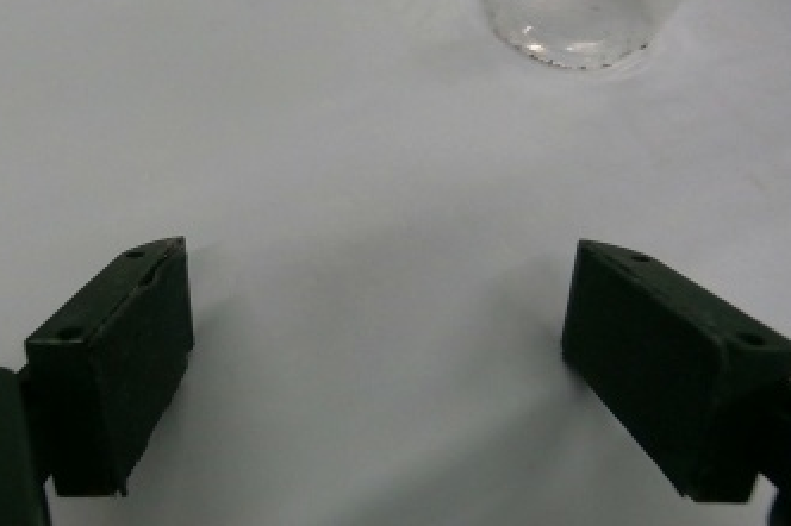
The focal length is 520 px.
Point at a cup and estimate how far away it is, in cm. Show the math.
Pixel: (577, 8)
Edges: (487, 11), (670, 11)
Size in pixels = 670 - 487 = 183 px
True size ≈ 5.6 cm
Depth = focal length · true size / size in pixels = 520 · 5.6 / 183 = 15.9 cm
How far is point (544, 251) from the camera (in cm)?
11.4
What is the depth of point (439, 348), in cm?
10.3
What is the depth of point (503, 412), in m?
0.097
